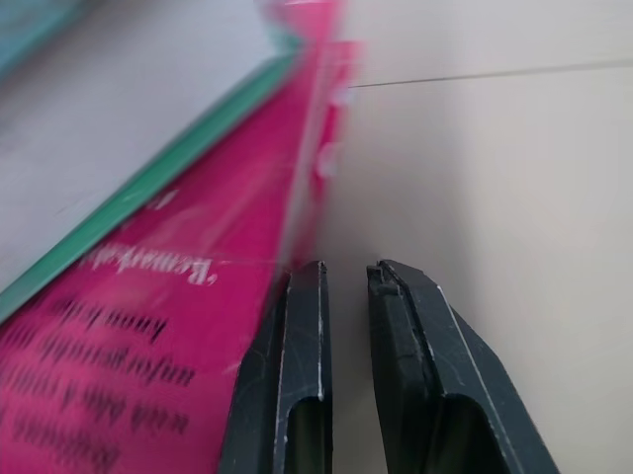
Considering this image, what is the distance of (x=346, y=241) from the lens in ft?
0.341

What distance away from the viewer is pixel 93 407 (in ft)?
0.252

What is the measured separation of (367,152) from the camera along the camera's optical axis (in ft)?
0.360

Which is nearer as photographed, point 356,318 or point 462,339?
point 462,339

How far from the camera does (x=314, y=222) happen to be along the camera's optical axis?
104 millimetres

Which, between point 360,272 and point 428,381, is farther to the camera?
point 360,272

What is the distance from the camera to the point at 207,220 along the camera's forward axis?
94mm

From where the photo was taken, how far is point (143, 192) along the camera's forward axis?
0.095m

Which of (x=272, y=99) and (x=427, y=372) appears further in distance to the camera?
(x=272, y=99)

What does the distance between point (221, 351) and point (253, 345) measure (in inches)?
0.43

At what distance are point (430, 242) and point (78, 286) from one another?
8.8cm

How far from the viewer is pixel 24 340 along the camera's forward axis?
0.090 metres

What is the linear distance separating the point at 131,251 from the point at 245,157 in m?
0.036

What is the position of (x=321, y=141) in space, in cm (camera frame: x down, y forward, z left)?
(-2.6, 10.5, -0.3)

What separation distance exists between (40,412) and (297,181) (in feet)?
0.250

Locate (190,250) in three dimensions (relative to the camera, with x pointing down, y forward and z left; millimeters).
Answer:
(3, 92, 28)

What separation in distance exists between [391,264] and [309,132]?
0.041 m

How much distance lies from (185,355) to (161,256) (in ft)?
0.087

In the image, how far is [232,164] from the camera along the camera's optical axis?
3.91 inches

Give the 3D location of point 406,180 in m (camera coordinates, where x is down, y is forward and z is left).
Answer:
(-0.016, 0.108, -0.027)

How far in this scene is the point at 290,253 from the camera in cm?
9.4
